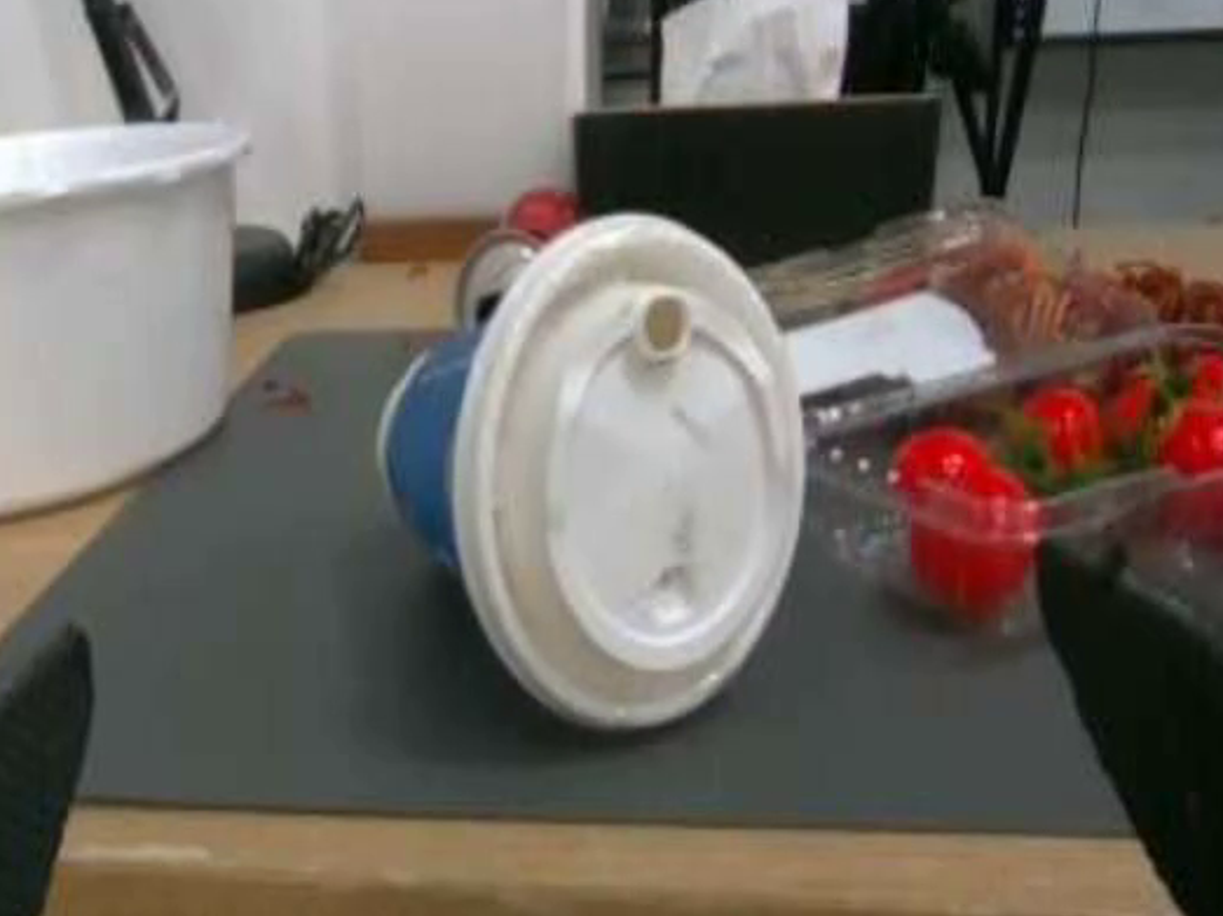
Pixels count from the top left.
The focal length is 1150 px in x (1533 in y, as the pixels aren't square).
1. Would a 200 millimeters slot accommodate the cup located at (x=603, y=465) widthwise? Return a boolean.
True
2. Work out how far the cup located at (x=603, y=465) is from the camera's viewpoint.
0.248 meters.
